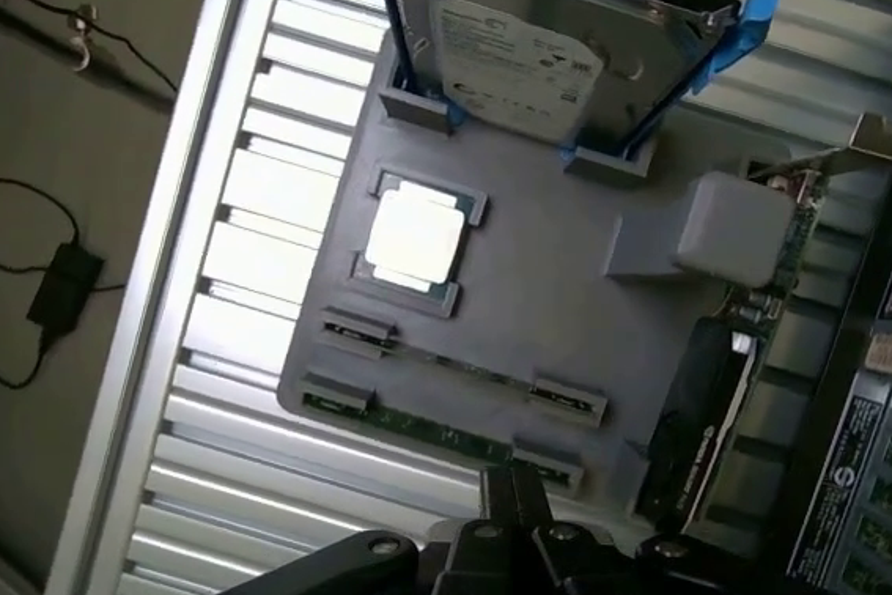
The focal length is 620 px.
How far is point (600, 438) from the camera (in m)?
0.318
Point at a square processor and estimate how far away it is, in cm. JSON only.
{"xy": [417, 232], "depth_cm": 30.1}
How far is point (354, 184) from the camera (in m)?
0.316
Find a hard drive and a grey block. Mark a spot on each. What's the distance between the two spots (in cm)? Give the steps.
Hard drive: at (527, 60), depth ~ 21.9 cm
Grey block: at (729, 225), depth ~ 17.7 cm
Gap across the image ~ 8.4 cm
Depth gap = 21.9 - 17.7 = 4.2 cm
Total distance = sqrt(gap across the image**2 + depth gap**2) = sqrt(8.4**2 + 4.2**2) = 9.4 cm
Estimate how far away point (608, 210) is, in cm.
31.3
